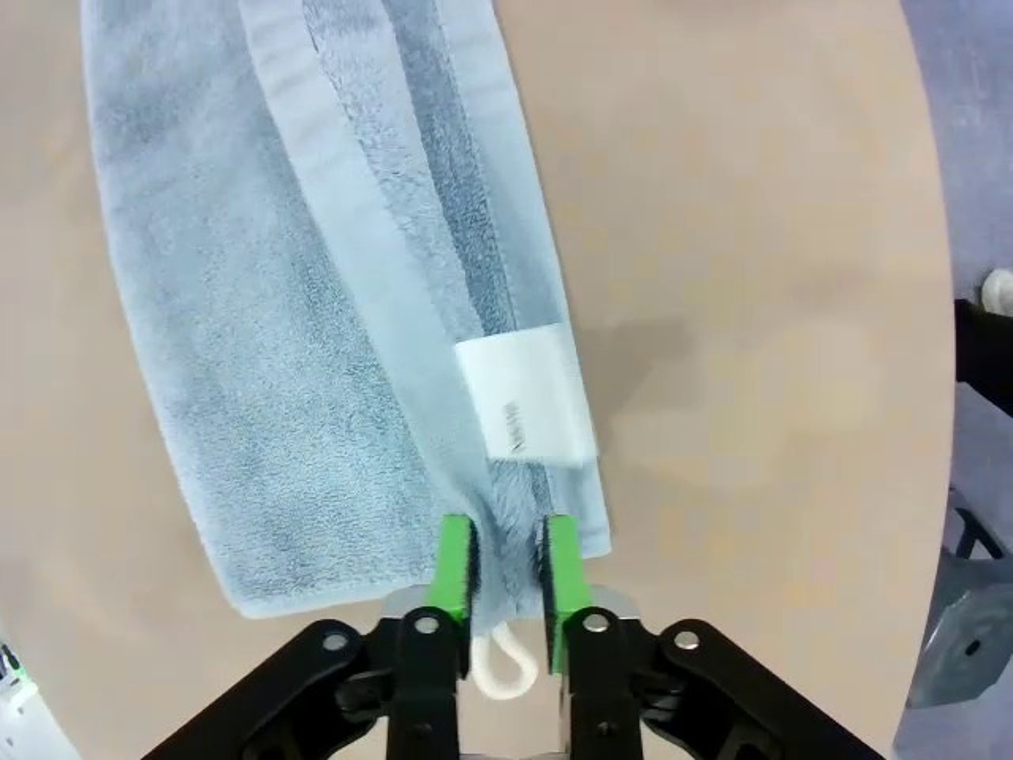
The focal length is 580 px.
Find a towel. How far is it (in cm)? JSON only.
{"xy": [322, 193], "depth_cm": 17.3}
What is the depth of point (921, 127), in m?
0.154
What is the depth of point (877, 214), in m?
0.164
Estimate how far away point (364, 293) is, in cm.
18.1
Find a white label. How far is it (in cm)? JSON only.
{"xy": [523, 376], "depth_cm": 17.9}
